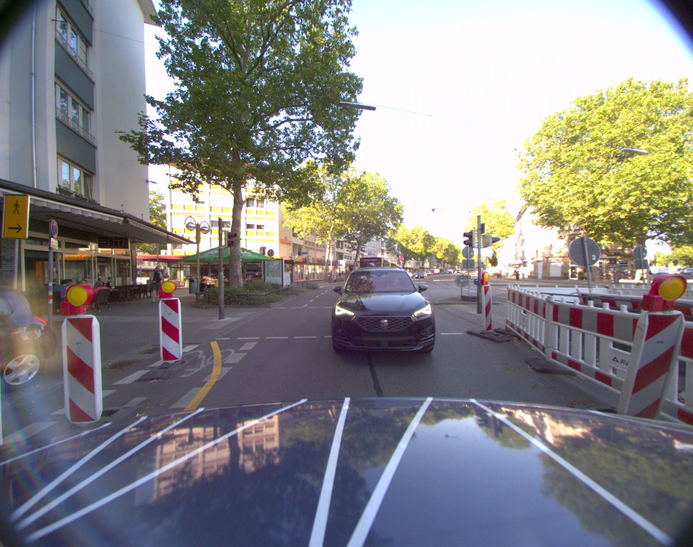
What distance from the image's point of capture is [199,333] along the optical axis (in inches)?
274

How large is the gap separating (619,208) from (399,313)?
33551 mm

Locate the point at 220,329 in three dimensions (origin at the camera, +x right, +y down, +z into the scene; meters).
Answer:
(-3.78, 1.60, 7.24)

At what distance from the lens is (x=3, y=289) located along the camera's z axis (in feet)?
25.8

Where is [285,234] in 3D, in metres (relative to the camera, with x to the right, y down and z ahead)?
(-8.88, -5.94, 34.77)

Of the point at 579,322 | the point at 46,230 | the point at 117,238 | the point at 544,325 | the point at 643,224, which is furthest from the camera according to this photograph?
the point at 643,224

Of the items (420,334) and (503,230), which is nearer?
(420,334)

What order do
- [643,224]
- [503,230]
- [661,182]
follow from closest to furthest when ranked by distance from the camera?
[661,182] → [643,224] → [503,230]

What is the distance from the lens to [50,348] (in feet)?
7.24

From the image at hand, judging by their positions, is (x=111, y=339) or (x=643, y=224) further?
(x=643, y=224)

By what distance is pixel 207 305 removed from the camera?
35.9 feet

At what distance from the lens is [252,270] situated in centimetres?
3167

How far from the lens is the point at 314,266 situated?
45.7 metres

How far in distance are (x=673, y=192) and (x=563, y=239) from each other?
19.7 meters

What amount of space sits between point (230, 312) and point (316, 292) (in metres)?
9.13

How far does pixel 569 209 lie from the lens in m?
28.1

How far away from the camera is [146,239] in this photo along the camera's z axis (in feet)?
46.8

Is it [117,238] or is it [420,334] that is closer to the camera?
[420,334]

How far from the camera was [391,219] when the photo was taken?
43404 mm

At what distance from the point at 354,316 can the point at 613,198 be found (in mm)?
31135

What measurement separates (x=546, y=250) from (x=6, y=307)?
54782 mm

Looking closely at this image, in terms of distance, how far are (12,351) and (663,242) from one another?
54104mm

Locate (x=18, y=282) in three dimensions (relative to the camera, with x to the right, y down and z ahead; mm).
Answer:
(-11202, 230, 8265)
